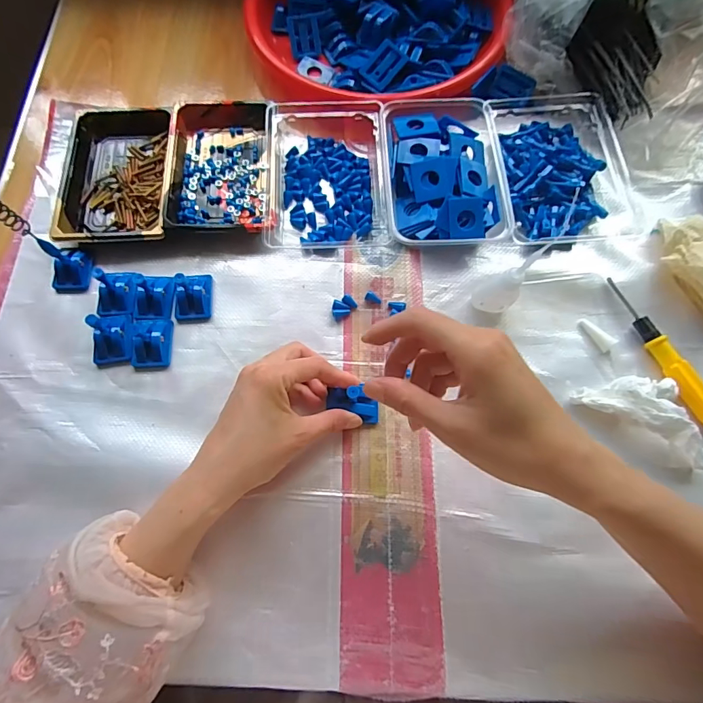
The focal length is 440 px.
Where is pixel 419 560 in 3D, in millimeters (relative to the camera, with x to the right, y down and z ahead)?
(50, 158, 346)

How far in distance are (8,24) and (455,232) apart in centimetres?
148.3

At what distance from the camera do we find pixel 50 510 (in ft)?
1.132

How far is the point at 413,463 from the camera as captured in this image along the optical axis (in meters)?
0.371

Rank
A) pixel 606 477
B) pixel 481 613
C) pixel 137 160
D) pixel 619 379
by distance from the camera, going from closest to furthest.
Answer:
1. pixel 606 477
2. pixel 481 613
3. pixel 619 379
4. pixel 137 160

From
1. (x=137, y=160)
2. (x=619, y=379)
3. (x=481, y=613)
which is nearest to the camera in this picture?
(x=481, y=613)

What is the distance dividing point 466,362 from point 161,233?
32.0 centimetres

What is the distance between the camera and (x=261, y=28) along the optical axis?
492 millimetres

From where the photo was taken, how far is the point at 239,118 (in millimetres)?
472

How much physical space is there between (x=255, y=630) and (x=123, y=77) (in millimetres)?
593

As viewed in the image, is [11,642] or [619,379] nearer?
[11,642]

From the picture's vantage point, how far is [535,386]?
250 mm

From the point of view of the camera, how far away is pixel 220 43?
1.691 ft

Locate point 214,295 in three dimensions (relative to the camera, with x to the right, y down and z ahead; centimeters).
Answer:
(-13.3, -5.5, 41.2)

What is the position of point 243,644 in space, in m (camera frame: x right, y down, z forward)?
(-0.079, 0.211, 0.321)

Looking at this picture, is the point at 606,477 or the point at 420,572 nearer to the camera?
the point at 606,477

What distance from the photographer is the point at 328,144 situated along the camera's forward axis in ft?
1.526

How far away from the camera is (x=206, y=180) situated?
1.461ft

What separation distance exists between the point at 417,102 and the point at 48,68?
447mm

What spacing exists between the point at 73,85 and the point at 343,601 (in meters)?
0.615

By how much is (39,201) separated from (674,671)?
687 mm

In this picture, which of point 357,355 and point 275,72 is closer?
point 357,355

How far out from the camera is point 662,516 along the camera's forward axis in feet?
0.810
